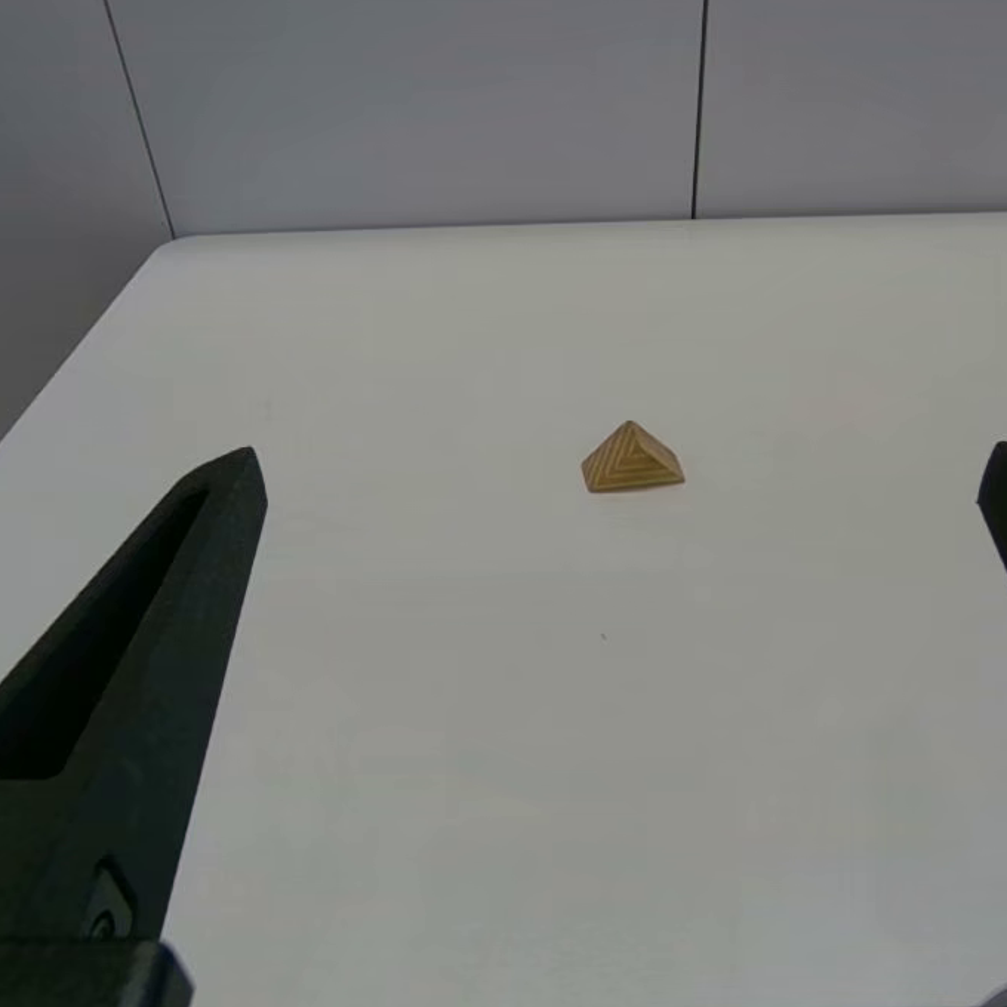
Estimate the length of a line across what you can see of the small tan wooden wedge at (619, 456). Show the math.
True span ≈ 4.4 cm
Opposite edges: (582, 461), (672, 451)
Apparent span = sqrt((672 - 582)^2 + (461 - 451)^2) = 91 px
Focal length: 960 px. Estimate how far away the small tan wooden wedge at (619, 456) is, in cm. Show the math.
Distance from the camera = focal length * true span / apparent span = 960 * 4.4 / 91 = 46.4 cm
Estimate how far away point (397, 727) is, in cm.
35.8
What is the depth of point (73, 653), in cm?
8.6
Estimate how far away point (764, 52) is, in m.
0.647
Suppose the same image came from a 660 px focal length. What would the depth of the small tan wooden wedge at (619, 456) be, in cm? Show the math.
Distance from the camera = focal length * true span / apparent span = 660 * 4.4 / 91 = 31.9 cm
